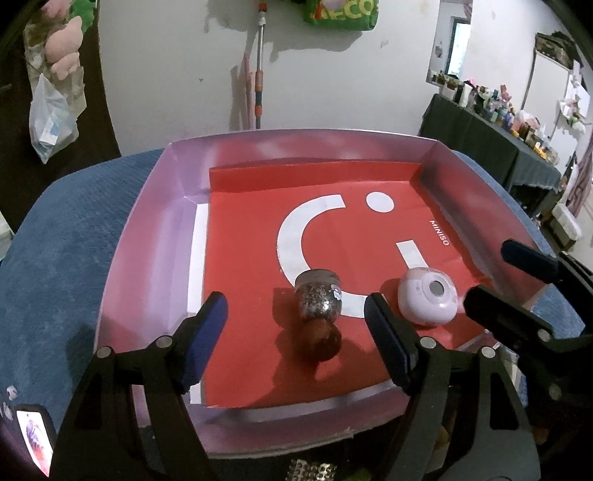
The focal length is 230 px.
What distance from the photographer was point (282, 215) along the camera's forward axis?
0.21 metres

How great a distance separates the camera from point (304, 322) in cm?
12.8

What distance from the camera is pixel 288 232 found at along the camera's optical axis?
0.20m

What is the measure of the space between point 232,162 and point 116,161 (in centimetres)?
26.8

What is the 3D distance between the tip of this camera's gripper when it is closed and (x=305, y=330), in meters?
0.02

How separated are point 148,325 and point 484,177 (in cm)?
56.5

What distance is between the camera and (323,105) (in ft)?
3.37

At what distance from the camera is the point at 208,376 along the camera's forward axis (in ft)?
0.38

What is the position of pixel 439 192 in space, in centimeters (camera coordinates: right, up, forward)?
(18.4, 5.5, 24.4)

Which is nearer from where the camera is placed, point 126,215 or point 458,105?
point 126,215

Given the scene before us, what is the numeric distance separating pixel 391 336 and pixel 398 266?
0.12 m

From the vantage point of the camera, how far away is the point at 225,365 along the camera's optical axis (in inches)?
4.80

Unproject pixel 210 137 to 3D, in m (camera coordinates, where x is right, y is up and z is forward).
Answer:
(-0.077, 0.092, 0.188)

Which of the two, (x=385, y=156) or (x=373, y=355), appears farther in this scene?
(x=385, y=156)

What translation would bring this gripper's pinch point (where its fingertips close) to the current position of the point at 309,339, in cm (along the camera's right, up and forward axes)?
(0.8, -2.2, -1.4)

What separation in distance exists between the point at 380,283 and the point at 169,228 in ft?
0.60

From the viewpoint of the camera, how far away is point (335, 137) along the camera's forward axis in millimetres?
214

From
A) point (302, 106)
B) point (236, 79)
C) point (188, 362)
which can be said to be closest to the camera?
point (188, 362)

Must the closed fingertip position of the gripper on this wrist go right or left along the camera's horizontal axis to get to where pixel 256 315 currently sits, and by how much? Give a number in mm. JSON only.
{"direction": "left", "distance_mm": 25}

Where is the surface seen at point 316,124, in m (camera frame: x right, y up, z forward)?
(0.119, 0.591, 1.108)

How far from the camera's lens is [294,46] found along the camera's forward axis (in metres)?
0.77

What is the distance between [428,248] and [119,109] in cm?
134.2

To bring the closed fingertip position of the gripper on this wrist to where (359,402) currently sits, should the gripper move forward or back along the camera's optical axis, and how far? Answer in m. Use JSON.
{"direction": "back", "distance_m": 0.021}

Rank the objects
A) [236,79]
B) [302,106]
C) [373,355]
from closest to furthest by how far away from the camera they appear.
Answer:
[373,355] < [236,79] < [302,106]

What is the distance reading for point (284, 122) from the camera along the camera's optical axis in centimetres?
106.9

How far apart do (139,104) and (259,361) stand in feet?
4.08

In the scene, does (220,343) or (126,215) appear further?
(126,215)
